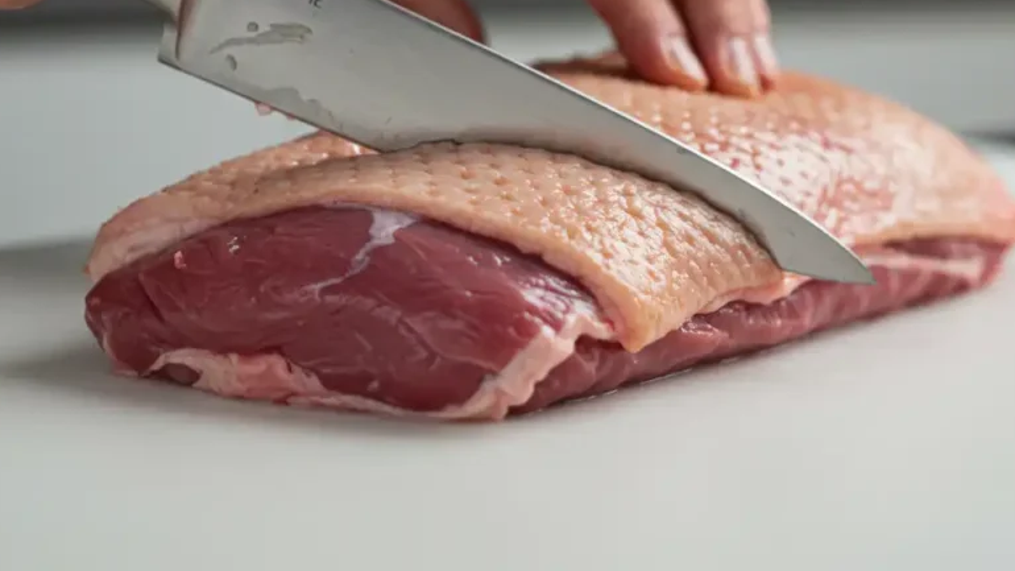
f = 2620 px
1. How long does the raw meat measure from end to end? No need to be exact.
Approx. 0.19 m
